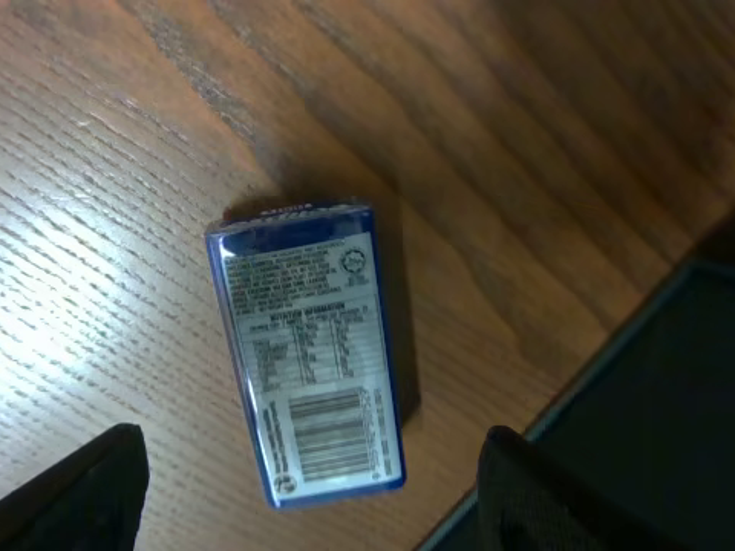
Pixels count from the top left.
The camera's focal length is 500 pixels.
**Question:** Say the depth of the barcode @ (326, 414).
**Answer:** 123 millimetres

**Question:** How far should the hand move laterally to line up with the barcode @ (326, 414)?
**Answer:** 5 millimetres to the right

